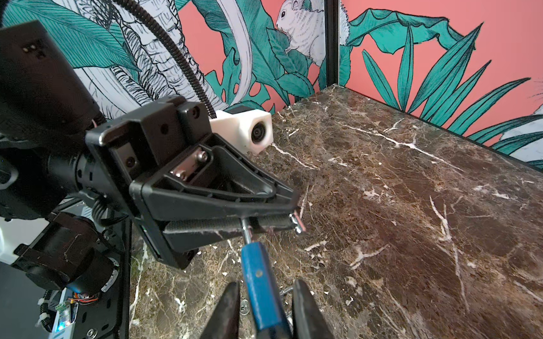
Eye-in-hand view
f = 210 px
Along the camera's depth axis, how much farther is the spot at pixel column 362, row 96 than the spot at pixel column 273, row 155? (in cm) -> 10.4 cm
ok so the small blue padlock at pixel column 260, row 286 and the spot at pixel column 419, row 229, which one is further away from the camera in this shot -> the spot at pixel column 419, row 229
At what distance from the camera does the spot at pixel column 270, row 26 appear? (in cm) -> 60.5 cm
Under 20 cm from the camera, the spot at pixel column 387, row 208? Reply YES or NO. -> NO
Report the depth difference of the spot at pixel column 125, row 271 with respect to the spot at pixel column 515, row 233. (in cm) -> 7.5 cm
Any idea how far the spot at pixel column 515, row 233 is from the small blue padlock at pixel column 260, row 286? (in cm) -> 43.3 cm
Measure the spot at pixel column 387, row 208 to the spot at pixel column 270, row 26, straight line. (in cm) -> 53.5 cm
